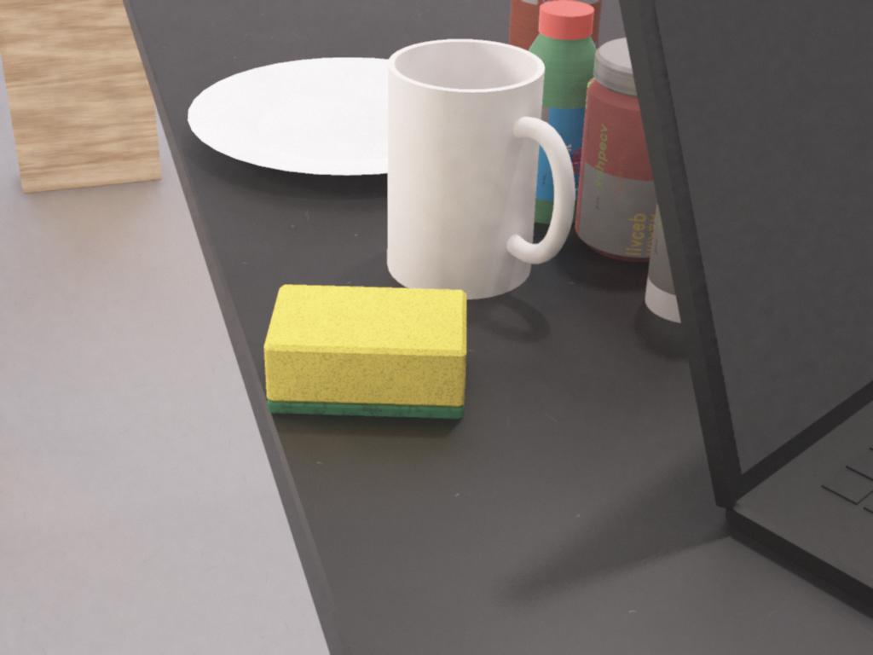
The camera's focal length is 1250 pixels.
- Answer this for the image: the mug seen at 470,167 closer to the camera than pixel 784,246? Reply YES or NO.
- NO
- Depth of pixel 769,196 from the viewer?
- 0.503 m
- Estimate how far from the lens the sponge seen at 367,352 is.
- 0.547 m
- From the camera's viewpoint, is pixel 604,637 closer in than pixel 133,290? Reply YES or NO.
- YES
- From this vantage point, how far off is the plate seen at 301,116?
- 0.864 m
